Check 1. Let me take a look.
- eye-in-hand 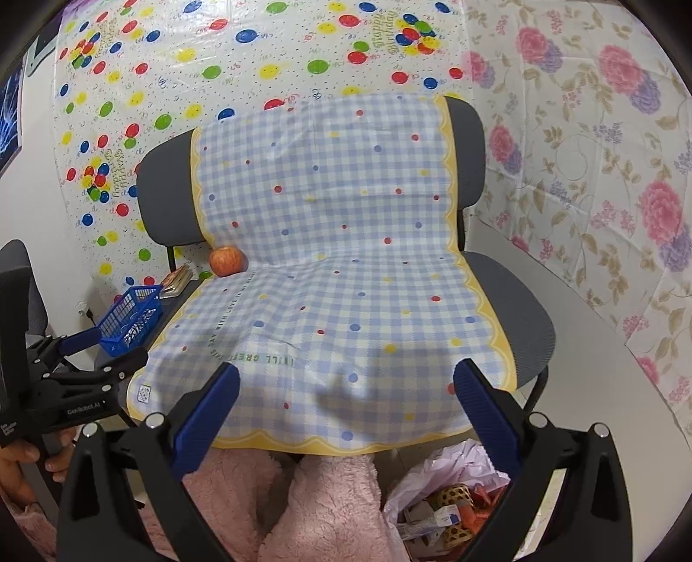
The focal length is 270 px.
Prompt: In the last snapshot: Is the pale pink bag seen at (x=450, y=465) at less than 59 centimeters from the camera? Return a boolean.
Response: True

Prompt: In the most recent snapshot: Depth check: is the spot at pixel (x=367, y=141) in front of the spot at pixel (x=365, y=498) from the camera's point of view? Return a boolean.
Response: False

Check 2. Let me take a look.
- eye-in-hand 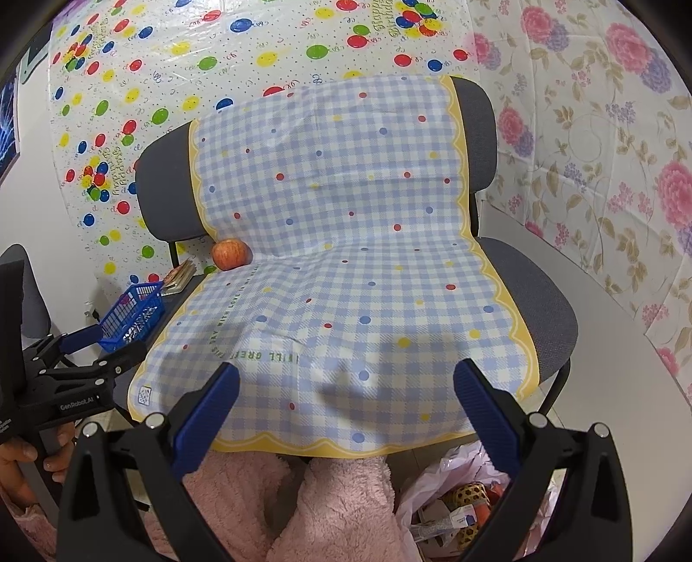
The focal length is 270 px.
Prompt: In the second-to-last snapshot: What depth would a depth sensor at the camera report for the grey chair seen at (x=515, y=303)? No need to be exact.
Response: About 37 centimeters

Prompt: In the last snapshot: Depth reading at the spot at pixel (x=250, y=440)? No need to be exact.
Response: About 28 centimeters

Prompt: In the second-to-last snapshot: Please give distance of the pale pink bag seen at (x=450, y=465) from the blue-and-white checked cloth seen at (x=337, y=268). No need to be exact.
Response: About 42 centimeters

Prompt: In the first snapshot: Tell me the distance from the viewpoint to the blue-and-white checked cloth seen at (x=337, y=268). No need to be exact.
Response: About 52 centimeters

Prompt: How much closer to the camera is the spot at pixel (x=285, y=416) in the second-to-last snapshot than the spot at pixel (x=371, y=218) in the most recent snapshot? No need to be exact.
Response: 22 centimeters

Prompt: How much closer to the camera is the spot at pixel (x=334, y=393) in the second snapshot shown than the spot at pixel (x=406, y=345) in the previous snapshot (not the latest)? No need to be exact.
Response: 6 centimeters

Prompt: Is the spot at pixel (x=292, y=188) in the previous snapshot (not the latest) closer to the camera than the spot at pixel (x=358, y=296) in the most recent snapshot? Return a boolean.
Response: False

